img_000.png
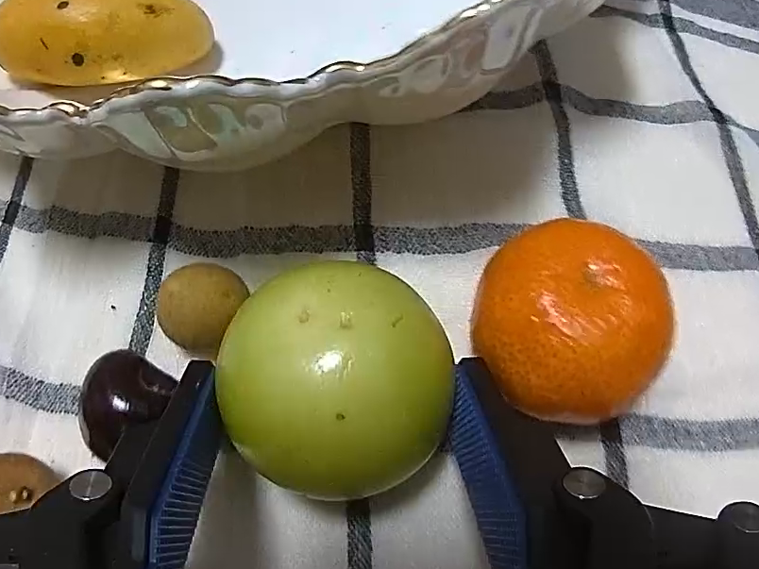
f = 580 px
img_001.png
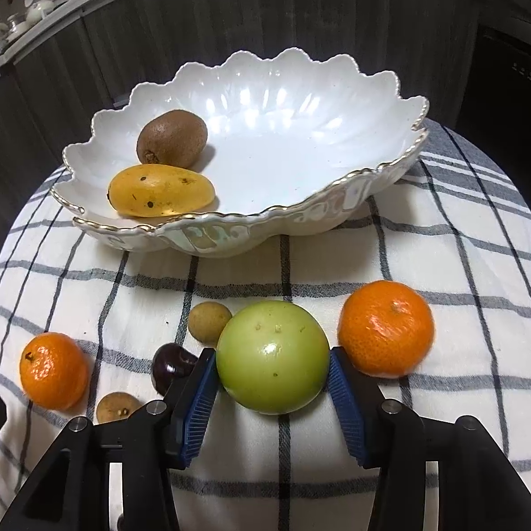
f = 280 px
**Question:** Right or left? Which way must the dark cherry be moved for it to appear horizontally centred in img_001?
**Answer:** right

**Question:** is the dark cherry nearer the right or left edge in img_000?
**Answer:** left

